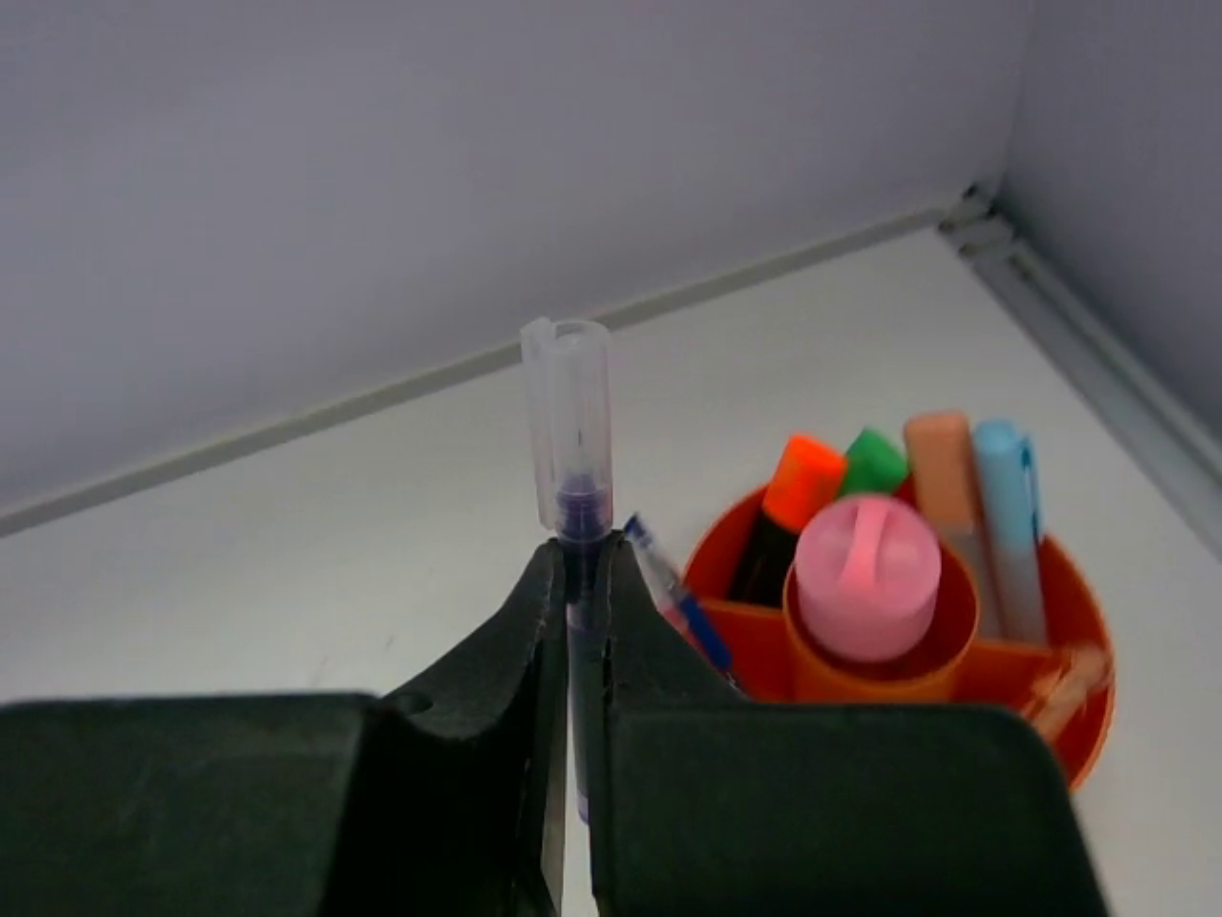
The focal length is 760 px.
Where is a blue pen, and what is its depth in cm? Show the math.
Position in the image: (1003, 449)
Opposite edges: (989, 536), (1040, 528)
Apparent size = √((1040 − 989)² + (536 − 528)²) = 52 px
Real size ≈ 1.7 cm
Depth = focal length × real size / apparent size = 760 × 1.7 / 52 = 24.8 cm
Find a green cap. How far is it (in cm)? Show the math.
Position in the image: (875, 463)
Opposite edges: (848, 461), (906, 473)
Apparent size = √((906 − 848)² + (473 − 461)²) = 59 px
Real size ≈ 2.1 cm
Depth = focal length × real size / apparent size = 760 × 2.1 / 59 = 27.1 cm
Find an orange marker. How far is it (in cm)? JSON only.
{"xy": [808, 476], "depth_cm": 29.1}
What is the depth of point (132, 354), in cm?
50.3
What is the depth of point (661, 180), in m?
0.496
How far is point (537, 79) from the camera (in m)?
0.431
